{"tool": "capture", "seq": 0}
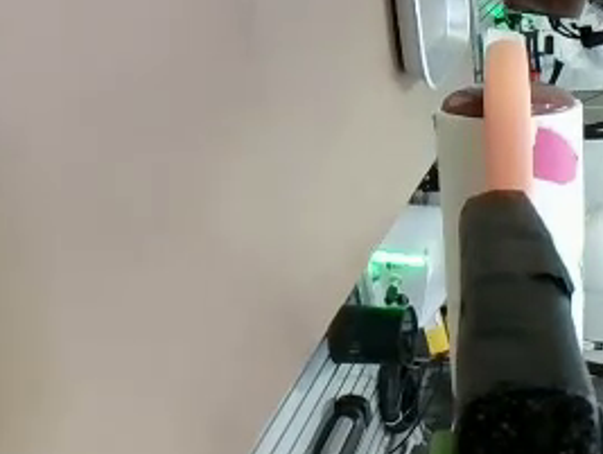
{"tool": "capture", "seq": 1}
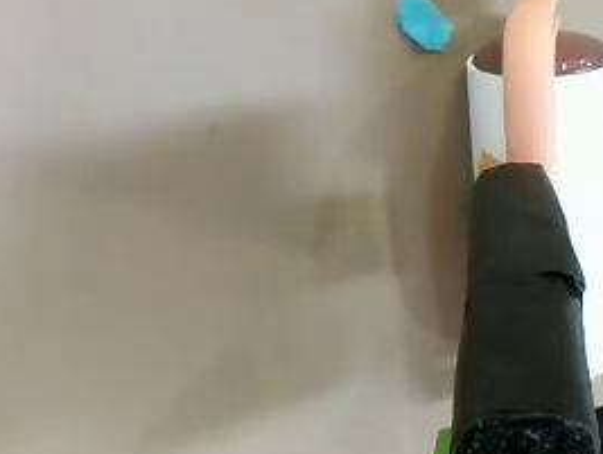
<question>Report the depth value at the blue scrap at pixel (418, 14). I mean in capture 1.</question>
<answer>About 22.1 cm</answer>
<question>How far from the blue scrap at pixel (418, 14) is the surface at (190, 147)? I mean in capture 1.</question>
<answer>About 7.5 cm</answer>
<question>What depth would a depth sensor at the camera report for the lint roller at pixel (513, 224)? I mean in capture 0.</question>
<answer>About 15.9 cm</answer>
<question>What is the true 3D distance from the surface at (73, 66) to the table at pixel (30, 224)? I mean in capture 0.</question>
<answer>About 7.4 cm</answer>
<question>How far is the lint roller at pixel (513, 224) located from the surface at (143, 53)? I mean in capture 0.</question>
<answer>About 29.0 cm</answer>
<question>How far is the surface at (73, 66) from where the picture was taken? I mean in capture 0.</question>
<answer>About 35.6 cm</answer>
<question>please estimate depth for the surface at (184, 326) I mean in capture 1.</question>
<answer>About 20.9 cm</answer>
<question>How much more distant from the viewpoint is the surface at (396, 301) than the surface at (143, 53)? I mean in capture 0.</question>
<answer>About 73.9 cm</answer>
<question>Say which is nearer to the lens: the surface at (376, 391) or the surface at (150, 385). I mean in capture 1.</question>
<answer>The surface at (150, 385)</answer>
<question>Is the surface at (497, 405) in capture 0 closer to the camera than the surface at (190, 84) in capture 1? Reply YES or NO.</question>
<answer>YES</answer>
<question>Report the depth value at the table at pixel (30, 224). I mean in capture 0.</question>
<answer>About 33.1 cm</answer>
